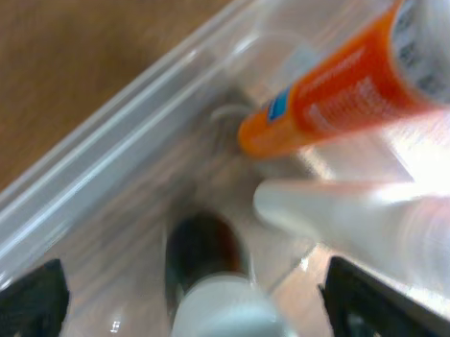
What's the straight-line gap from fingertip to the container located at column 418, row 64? 77 millimetres
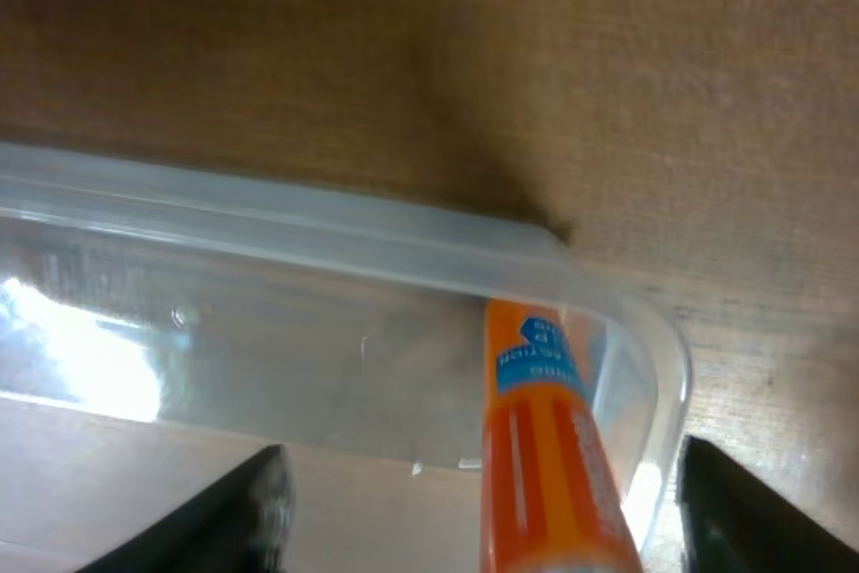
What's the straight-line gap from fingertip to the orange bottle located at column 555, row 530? 21 millimetres
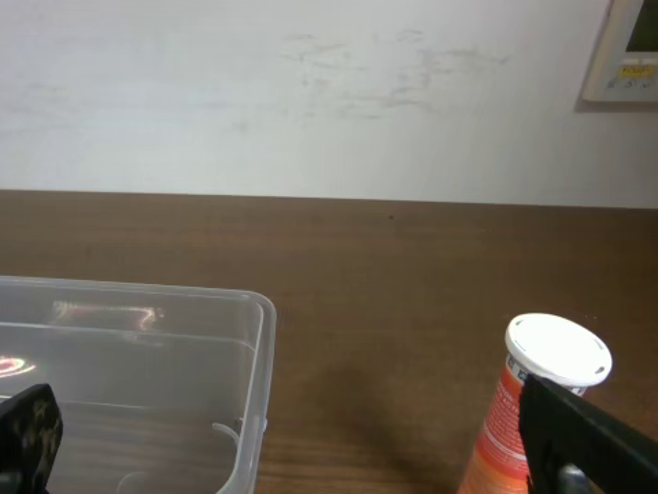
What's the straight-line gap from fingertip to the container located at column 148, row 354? 197 millimetres
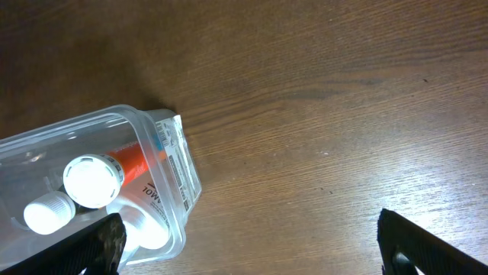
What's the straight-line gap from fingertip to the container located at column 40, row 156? 348 millimetres
